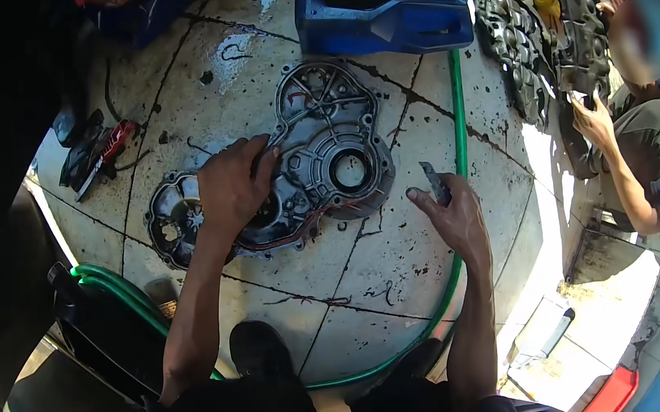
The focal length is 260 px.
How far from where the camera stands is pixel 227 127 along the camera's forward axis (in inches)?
13.97

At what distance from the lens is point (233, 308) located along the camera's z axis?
0.405 meters

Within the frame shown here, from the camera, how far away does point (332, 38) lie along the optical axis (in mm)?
289

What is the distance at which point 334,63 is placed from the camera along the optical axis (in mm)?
343

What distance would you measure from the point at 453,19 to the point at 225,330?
0.661 metres

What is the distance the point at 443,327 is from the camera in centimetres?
48.2

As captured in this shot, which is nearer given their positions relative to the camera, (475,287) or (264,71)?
(475,287)

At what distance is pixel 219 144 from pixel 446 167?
1.280ft

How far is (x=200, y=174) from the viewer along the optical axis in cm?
30.0

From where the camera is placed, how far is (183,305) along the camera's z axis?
0.278m

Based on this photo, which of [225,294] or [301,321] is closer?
[225,294]

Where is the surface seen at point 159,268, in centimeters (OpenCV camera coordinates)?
(-29.9, 10.8, 36.6)

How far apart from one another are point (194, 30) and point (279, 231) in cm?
37.0

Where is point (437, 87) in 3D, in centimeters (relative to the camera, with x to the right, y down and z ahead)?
(19.7, -22.0, 40.8)

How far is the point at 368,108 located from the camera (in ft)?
1.231

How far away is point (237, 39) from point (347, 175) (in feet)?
0.955

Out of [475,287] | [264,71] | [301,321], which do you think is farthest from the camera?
[301,321]

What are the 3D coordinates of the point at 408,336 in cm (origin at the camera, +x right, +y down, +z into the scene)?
(17.2, 28.9, 49.5)

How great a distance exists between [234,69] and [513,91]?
54.4 centimetres

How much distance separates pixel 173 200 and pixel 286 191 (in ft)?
0.567

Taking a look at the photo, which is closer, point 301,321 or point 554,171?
point 301,321

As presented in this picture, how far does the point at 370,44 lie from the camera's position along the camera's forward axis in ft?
1.005

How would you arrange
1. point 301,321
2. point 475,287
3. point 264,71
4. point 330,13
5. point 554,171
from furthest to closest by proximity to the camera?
point 554,171
point 301,321
point 264,71
point 475,287
point 330,13
